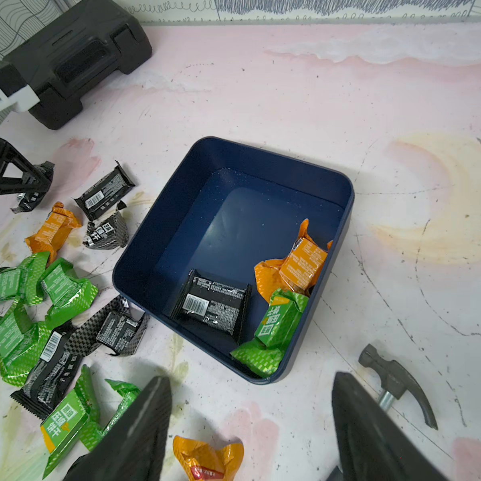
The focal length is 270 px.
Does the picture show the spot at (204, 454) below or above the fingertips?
below

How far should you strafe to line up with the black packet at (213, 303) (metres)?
left by 0.036 m

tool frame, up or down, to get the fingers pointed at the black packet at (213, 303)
down

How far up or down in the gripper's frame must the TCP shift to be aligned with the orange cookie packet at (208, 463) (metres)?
down by 0.159 m

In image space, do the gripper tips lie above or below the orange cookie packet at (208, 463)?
above

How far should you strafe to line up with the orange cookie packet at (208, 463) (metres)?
left by 0.033 m

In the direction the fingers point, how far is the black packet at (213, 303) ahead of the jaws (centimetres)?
roughly 14.9 cm

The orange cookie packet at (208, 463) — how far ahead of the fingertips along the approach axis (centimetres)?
roughly 5.4 cm

